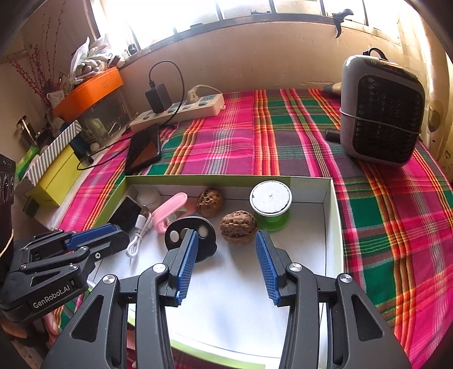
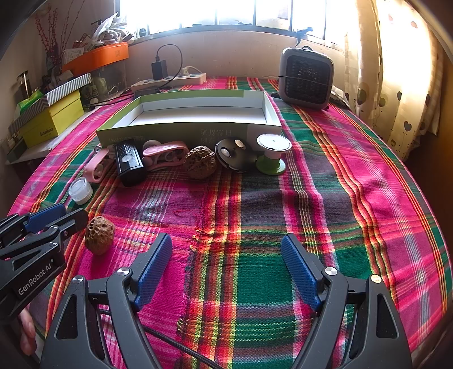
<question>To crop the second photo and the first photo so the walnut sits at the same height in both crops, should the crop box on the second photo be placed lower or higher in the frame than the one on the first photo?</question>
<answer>higher</answer>
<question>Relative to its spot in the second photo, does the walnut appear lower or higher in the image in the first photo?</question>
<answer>lower</answer>
